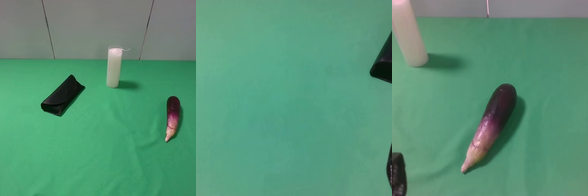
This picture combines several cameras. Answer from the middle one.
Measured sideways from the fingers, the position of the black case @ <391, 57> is 18.5 cm to the right.
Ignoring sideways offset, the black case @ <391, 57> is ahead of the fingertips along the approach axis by 29.9 cm.
